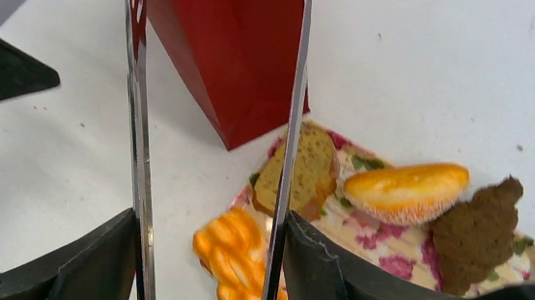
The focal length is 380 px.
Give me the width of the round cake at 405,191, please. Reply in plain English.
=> The width of the round cake at 405,191 is 5.8 centimeters.
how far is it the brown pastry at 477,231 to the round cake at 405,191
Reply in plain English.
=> The Euclidean distance from the brown pastry at 477,231 to the round cake at 405,191 measures 7.1 centimeters.
